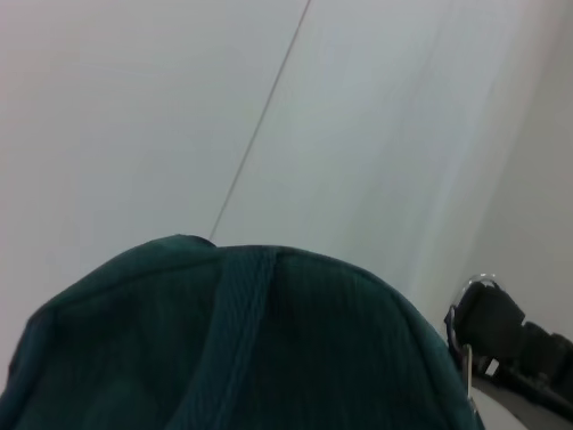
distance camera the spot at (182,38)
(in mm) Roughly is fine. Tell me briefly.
Depth: 551 mm.
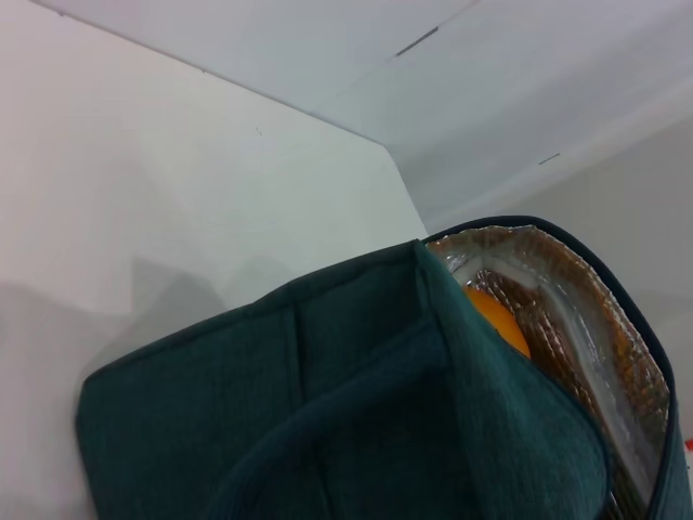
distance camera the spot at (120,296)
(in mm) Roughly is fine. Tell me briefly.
Depth: 327 mm.
